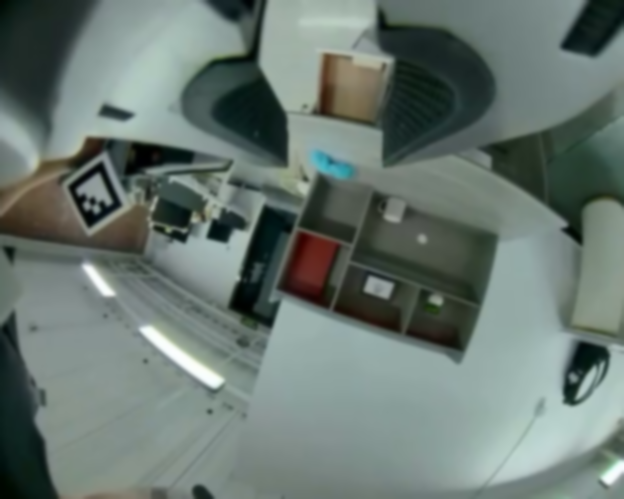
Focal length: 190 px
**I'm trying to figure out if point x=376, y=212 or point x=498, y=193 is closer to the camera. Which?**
Point x=498, y=193

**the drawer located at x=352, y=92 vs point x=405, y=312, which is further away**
Point x=405, y=312

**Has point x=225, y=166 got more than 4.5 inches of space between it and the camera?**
Yep

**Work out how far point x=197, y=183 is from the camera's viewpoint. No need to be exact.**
88 inches

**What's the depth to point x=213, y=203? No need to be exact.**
109 inches

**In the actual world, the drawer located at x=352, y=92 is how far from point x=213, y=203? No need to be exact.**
111 inches

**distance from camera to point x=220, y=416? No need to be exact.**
57 inches

